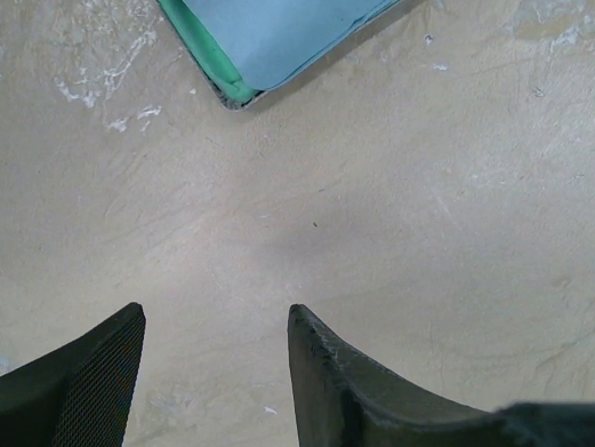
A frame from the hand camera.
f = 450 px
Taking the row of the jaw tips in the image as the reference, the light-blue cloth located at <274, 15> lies above it.
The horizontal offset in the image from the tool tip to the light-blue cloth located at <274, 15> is 1 inch right.
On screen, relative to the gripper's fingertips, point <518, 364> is lower.
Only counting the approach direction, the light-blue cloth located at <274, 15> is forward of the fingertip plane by 5 inches.
